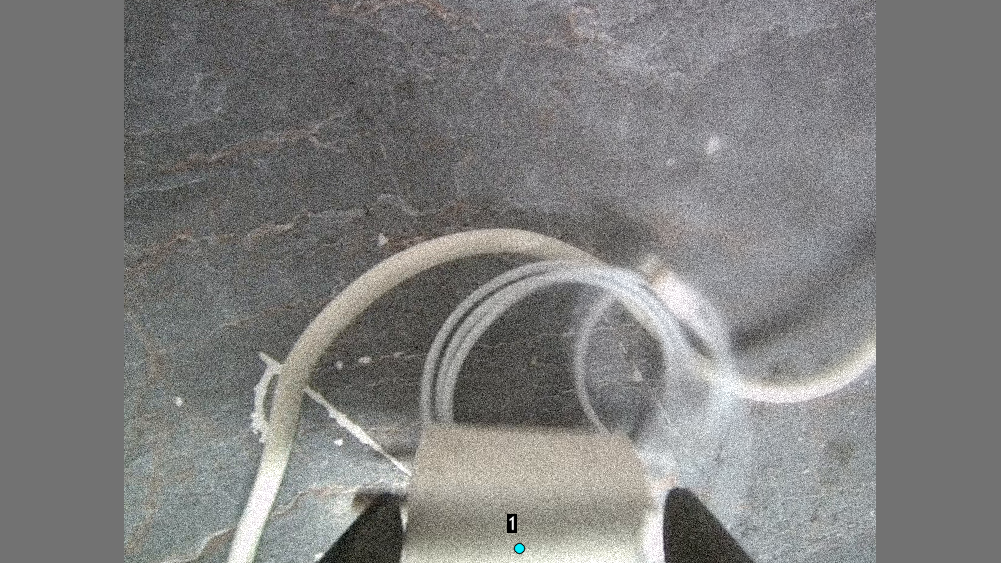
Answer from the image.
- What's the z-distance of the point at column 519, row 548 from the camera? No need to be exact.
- 9 cm
